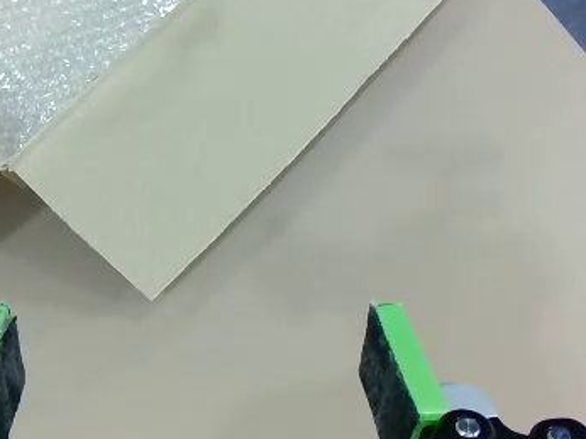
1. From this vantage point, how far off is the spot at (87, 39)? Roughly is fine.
38 centimeters
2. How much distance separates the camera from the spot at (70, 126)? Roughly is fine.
29 centimeters
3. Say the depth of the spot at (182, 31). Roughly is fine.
31 centimeters
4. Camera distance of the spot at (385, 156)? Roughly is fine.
44 centimeters
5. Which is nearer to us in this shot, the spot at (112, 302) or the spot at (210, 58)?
the spot at (210, 58)
